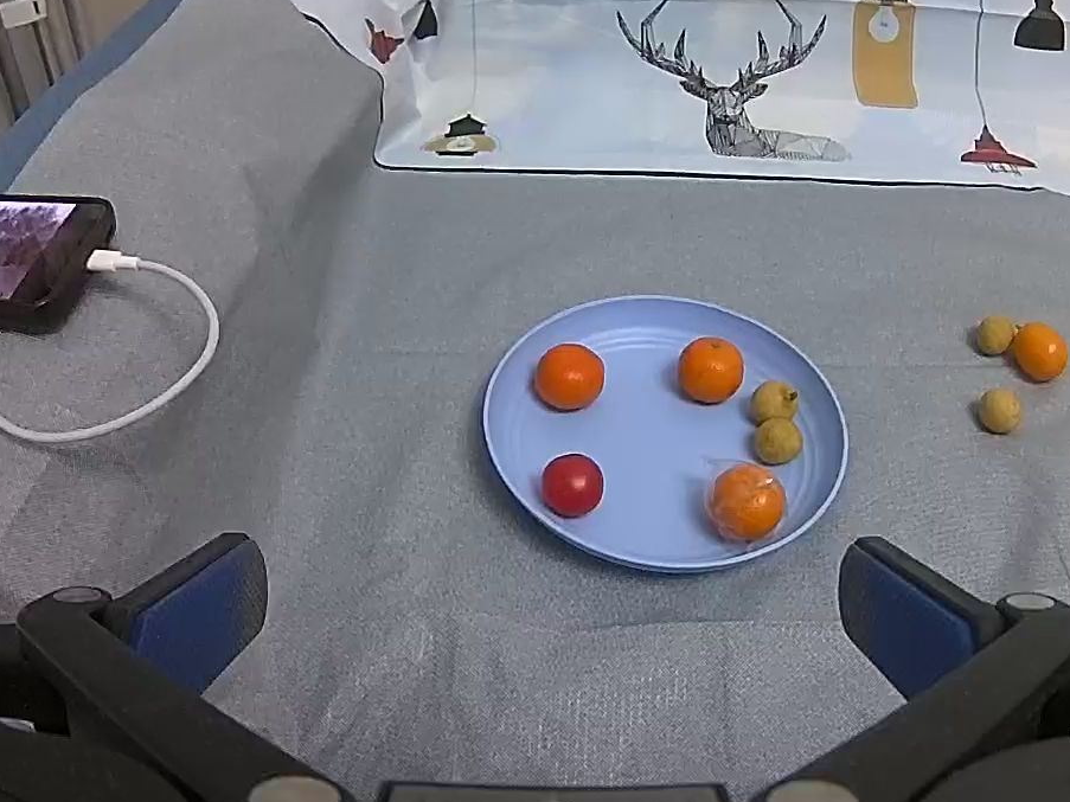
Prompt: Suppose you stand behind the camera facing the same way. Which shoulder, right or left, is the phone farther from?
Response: Right

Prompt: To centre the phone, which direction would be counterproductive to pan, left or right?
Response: Right

